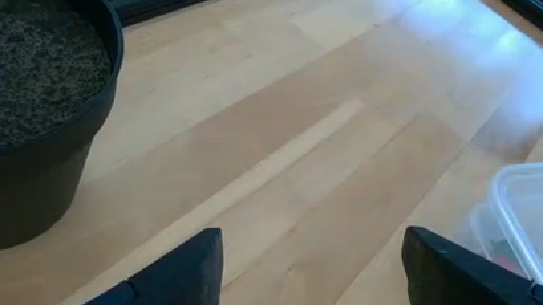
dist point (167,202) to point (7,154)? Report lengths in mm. Roughly 123 mm.
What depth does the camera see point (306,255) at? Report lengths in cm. Roughly 26.1 cm.
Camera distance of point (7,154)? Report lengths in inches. Roughly 5.3 in.
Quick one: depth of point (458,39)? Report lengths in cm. Roughly 50.0 cm.
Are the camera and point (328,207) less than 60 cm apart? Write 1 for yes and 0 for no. 1
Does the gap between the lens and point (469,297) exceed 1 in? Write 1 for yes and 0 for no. 1
